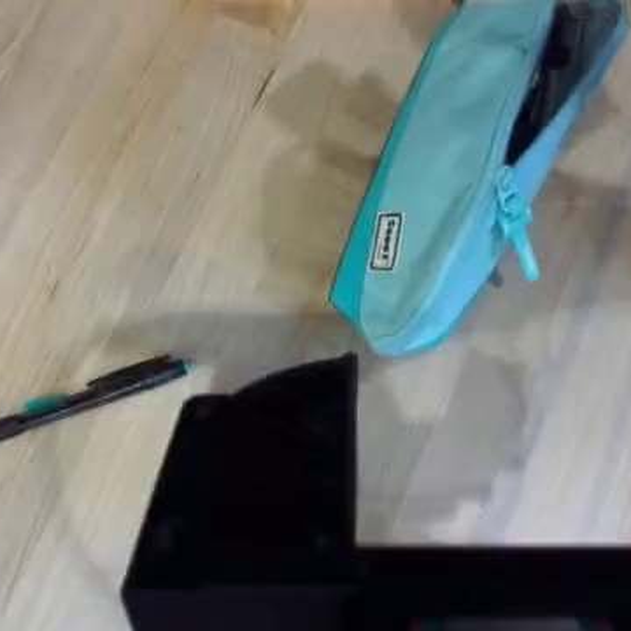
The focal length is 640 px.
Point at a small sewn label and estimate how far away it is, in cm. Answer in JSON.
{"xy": [389, 219], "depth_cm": 35.6}
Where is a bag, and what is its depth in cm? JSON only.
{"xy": [517, 58], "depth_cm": 33.2}
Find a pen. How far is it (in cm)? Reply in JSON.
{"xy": [151, 374], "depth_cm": 36.3}
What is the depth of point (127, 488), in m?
0.36
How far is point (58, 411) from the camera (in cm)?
35.5
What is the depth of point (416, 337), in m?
0.34
